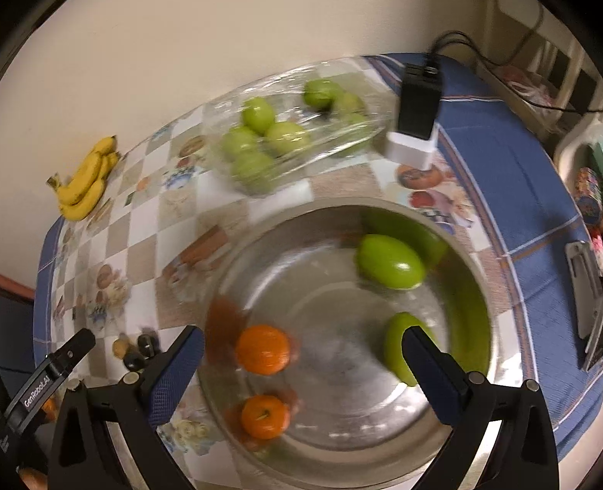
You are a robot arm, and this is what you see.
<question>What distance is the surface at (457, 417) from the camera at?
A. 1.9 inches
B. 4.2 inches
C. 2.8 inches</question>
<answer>A</answer>
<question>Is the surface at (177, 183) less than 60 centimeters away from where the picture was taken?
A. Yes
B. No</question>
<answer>A</answer>
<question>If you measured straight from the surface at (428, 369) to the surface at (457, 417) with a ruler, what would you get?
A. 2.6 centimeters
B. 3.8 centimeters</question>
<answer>A</answer>
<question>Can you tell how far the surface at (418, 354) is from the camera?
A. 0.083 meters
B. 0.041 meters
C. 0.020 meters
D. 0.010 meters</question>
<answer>A</answer>
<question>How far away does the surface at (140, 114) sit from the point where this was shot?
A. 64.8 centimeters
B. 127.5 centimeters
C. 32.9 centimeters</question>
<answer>C</answer>
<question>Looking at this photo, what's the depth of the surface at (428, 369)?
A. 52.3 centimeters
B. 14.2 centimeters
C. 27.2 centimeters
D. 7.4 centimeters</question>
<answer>D</answer>
